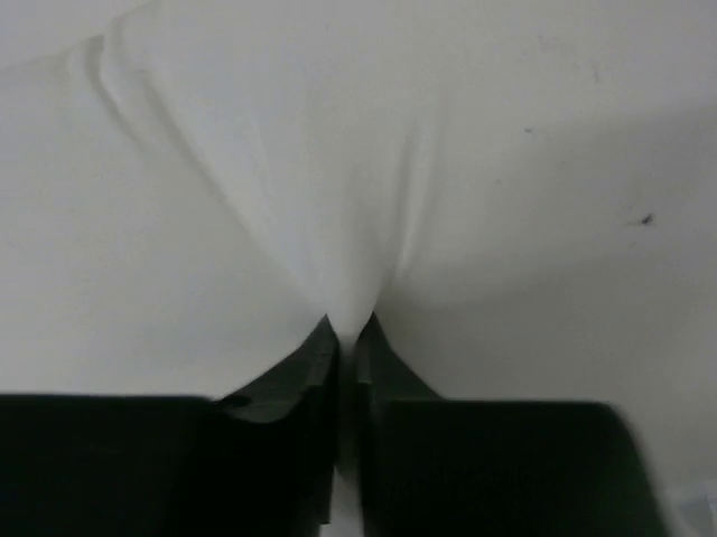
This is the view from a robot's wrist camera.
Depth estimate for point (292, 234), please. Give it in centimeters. 17.2 cm
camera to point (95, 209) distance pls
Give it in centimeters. 18.3 cm
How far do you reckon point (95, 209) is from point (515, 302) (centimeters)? 17.2 cm
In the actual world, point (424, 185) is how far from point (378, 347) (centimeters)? 7.5 cm
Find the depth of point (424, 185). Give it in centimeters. 16.2 cm
